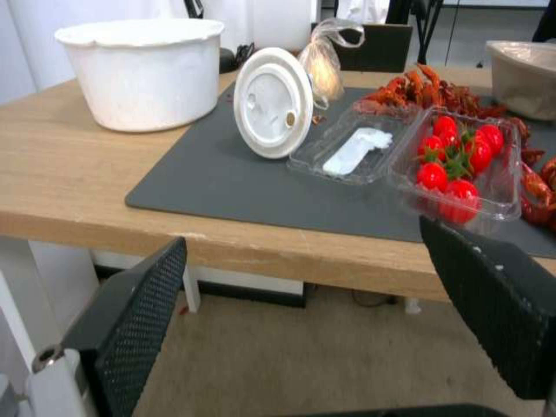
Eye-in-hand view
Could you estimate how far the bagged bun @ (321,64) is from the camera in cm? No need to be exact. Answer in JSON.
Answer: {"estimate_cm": 48}
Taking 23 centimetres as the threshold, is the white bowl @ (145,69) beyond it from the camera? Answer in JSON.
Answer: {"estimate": true}
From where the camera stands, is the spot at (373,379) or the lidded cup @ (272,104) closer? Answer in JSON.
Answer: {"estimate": "lidded cup @ (272,104)"}
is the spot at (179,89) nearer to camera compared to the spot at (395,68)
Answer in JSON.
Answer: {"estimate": true}
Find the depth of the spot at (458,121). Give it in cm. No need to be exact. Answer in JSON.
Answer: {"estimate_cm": 36}
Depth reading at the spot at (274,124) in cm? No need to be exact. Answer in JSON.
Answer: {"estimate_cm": 31}
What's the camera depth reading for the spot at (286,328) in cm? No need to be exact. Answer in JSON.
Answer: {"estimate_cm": 114}
